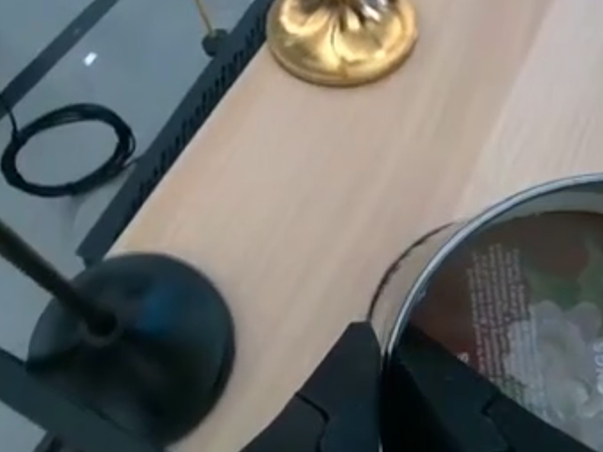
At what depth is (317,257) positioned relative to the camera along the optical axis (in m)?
0.198

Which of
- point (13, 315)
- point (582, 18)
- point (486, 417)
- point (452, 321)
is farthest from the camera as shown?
point (13, 315)

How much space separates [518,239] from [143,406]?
0.371 feet

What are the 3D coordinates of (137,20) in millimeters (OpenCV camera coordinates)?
(-476, -597, 1701)

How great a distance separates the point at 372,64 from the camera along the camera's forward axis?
23.2 centimetres

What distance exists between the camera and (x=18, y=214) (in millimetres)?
1369

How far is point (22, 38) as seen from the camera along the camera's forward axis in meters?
1.705

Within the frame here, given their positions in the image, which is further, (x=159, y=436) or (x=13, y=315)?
(x=13, y=315)

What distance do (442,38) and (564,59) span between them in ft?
0.164

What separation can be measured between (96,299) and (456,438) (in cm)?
13.7

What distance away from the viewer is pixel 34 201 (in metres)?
1.380

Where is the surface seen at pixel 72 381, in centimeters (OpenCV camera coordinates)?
(-6.4, 4.3, 16.0)

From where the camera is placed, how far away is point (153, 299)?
0.175 meters

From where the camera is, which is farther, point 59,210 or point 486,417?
point 59,210

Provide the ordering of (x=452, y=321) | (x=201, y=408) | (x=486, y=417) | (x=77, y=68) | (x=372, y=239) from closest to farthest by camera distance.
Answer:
(x=486, y=417) → (x=452, y=321) → (x=201, y=408) → (x=372, y=239) → (x=77, y=68)

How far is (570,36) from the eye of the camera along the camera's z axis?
236 millimetres

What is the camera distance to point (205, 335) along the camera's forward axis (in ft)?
0.577

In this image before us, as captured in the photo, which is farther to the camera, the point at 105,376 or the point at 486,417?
the point at 105,376

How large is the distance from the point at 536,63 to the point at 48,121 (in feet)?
3.950

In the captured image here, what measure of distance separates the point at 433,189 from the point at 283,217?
0.180 ft

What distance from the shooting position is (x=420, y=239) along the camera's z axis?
0.198 metres

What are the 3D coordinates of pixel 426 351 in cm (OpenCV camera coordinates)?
(1.9, 2.0, 8.9)

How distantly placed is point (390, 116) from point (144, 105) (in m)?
1.425
